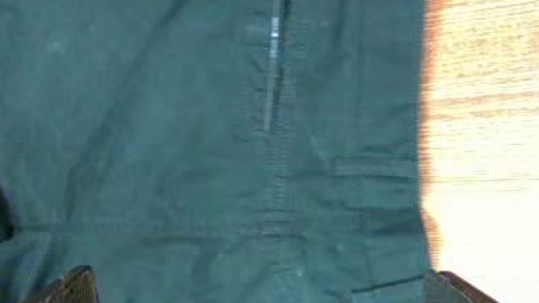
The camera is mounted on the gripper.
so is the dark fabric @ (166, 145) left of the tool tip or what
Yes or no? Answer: yes
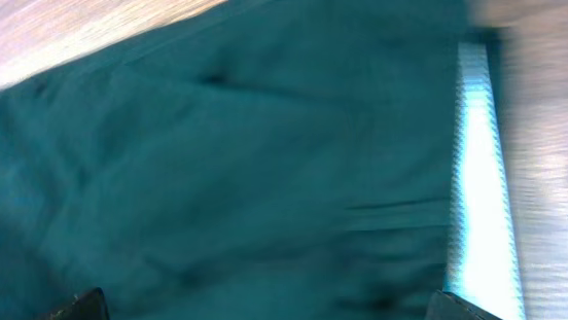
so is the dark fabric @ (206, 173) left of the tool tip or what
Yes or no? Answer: yes
